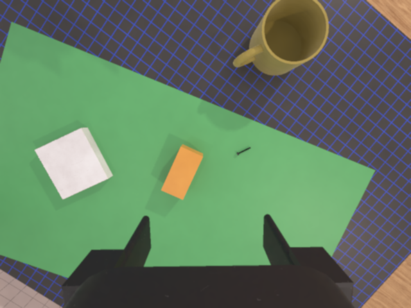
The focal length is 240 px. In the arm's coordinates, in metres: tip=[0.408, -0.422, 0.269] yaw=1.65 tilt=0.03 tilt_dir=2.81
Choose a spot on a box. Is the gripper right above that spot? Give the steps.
Box: at (73, 162)
Going straight down, the gripper lands at: (203, 161)
Gap right in the picture ≈ -0.200 m
Gap up in the picture ≈ 0.007 m
Picture right, in the arm's axes = (cos(yaw), sin(yaw)) = (cos(1.65), sin(1.65)) = (-0.079, 0.997)
Picture up, in the arm's axes = (-sin(yaw), cos(yaw)) = (-0.997, -0.079)
Move = gap right × picture right + gap up × picture up = -0.200 × (-0.079, 0.997) + 0.007 × (-0.997, -0.079) = (0.009, -0.200) m
Goal = tip + move = (0.408, -0.422) + (0.009, -0.200) = (0.417, -0.622) m
Distance to move = √(0.009² + (-0.200)²) = 0.200 m
Lined up (within 0.02 m)? 0.200 ≥ 0.02, so no
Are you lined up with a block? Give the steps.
Block: at (182, 172)
Going straight down, the gripper lands at: (203, 161)
Gap right in the picture ≈ -0.033 m
Gap up in the picture ≈ -0.008 m
Picture right, in the arm's axes = (cos(yaw), sin(yaw)) = (cos(1.65), sin(1.65)) = (-0.079, 0.997)
Picture up, in the arm's axes = (-sin(yaw), cos(yaw)) = (-0.997, -0.079)
Move = gap right × picture right + gap up × picture up = -0.033 × (-0.079, 0.997) + (-0.008) × (-0.997, -0.079) = (0.011, -0.032) m
Goal = tip + move = (0.408, -0.422) + (0.011, -0.032) = (0.419, -0.454) m
Distance to move = √(0.011² + (-0.032)²) = 0.034 m
Lined up (within 0.02 m)? 0.034 ≥ 0.02, so no
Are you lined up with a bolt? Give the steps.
Bolt: at (242, 151)
Going straight down, the gripper lands at: (203, 161)
Gap right in the picture ≈ 0.064 m
Gap up in the picture ≈ 0.018 m
Picture right, in the arm's axes = (cos(yaw), sin(yaw)) = (cos(1.65), sin(1.65)) = (-0.079, 0.997)
Picture up, in the arm's axes = (-sin(yaw), cos(yaw)) = (-0.997, -0.079)
Move = gap right × picture right + gap up × picture up = 0.064 × (-0.079, 0.997) + 0.018 × (-0.997, -0.079) = (-0.023, 0.062) m
Goal = tip + move = (0.408, -0.422) + (-0.023, 0.062) = (0.385, -0.360) m
Distance to move = √((-0.023)² + 0.062²) = 0.066 m
Lined up (within 0.02 m)? 0.066 ≥ 0.02, so no
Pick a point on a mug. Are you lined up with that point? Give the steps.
Mug: at (286, 37)
Going straight down, the gripper lands at: (203, 161)
Gap right in the picture ≈ 0.129 m
Gap up in the picture ≈ 0.191 m
Picture right, in the arm's axes = (cos(yaw), sin(yaw)) = (cos(1.65), sin(1.65)) = (-0.079, 0.997)
Picture up, in the arm's axes = (-sin(yaw), cos(yaw)) = (-0.997, -0.079)
Move = gap right × picture right + gap up × picture up = 0.129 × (-0.079, 0.997) + 0.191 × (-0.997, -0.079) = (-0.201, 0.114) m
Goal = tip + move = (0.408, -0.422) + (-0.201, 0.114) = (0.207, -0.308) m
Distance to move = √((-0.201)² + 0.114²) = 0.231 m
Lined up (within 0.02 m)? 0.231 ≥ 0.02, so no
